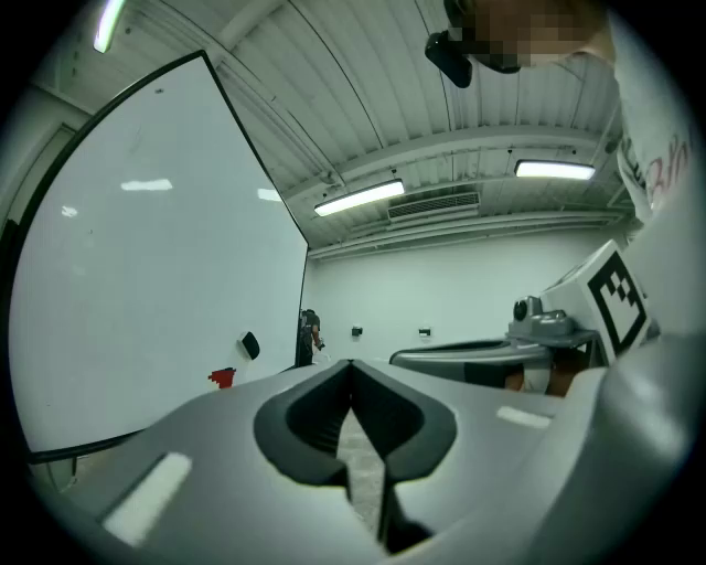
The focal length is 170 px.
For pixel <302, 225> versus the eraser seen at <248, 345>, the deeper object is pixel <302, 225>.
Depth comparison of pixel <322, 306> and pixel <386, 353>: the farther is pixel <322, 306>.
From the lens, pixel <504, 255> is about 2.02 m away.
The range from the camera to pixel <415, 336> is 2.33 m.
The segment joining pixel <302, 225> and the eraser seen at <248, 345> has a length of 2.68 m.
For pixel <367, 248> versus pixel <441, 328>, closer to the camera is pixel <441, 328>.
